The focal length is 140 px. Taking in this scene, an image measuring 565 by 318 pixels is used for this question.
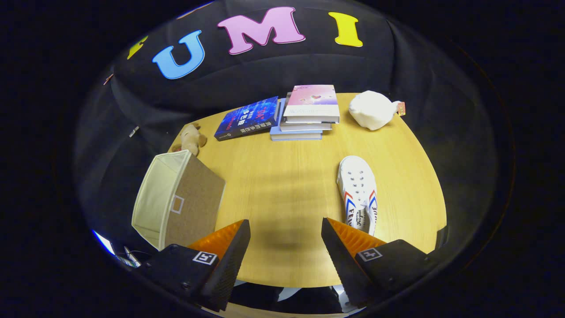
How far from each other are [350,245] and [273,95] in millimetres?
775

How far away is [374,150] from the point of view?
0.370 meters

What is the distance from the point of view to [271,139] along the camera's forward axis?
0.487 meters

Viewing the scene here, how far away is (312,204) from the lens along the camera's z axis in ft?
1.045

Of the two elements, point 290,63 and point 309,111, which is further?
point 290,63

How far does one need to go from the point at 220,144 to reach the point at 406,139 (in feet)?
2.298

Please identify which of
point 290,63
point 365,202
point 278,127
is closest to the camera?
point 365,202

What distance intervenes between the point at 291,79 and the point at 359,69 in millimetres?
374

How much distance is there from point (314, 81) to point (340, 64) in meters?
0.184

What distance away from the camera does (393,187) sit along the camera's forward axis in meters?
0.286

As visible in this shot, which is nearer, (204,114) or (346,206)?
(346,206)

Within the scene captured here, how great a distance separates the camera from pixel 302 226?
290mm

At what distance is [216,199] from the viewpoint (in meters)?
0.358

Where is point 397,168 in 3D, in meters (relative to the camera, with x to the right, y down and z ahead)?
(0.305, 0.010, 0.315)

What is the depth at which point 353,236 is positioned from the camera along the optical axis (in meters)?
0.097

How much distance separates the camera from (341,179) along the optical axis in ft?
0.980

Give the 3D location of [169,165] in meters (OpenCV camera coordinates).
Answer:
(-0.363, 0.003, 0.344)

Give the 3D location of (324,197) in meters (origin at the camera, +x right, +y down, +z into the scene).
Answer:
(0.089, 0.087, 0.322)

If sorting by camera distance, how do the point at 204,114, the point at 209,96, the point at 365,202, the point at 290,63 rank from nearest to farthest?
the point at 365,202
the point at 290,63
the point at 209,96
the point at 204,114

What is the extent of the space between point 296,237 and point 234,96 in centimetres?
77.9

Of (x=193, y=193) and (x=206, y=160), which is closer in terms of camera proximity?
(x=193, y=193)

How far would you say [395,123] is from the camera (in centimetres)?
42.3

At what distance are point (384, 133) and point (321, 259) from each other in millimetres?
471
